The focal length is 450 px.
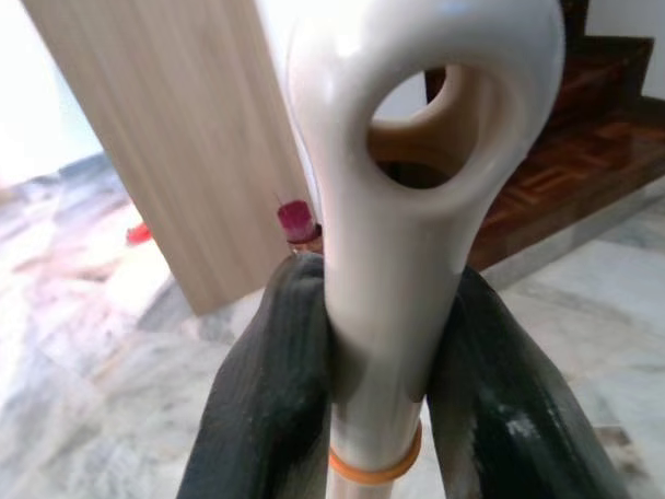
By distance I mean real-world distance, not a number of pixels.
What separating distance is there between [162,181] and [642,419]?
1.144 metres

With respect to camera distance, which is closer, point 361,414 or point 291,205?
point 361,414

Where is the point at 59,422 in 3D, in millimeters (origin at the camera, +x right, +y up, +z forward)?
(-674, -429, 1124)

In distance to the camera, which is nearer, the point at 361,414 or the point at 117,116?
the point at 361,414

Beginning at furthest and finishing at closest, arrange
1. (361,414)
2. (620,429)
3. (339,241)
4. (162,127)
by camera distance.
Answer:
1. (162,127)
2. (620,429)
3. (361,414)
4. (339,241)

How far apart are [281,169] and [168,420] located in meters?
0.685

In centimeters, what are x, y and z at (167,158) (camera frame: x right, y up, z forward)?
(-39.7, 22.1, 108.4)

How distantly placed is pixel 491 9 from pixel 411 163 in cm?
2.3

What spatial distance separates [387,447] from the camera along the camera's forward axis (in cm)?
9.5

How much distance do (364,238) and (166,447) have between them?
1.092 m

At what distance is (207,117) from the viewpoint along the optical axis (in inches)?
42.37

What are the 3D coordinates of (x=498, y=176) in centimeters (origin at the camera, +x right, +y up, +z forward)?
(2.3, 1.0, 6.0)

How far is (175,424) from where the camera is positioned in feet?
3.404

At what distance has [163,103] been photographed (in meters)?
1.022

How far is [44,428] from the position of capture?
3.682 feet

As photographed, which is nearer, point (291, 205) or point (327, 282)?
point (327, 282)

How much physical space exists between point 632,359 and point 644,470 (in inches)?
8.35

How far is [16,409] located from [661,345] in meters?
1.553

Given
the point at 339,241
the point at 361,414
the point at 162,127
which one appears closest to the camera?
the point at 339,241

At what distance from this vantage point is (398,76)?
0.203ft

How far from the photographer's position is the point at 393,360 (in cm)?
7.2

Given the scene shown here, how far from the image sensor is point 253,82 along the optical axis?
108.0 centimetres

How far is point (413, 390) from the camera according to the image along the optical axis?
0.079 metres
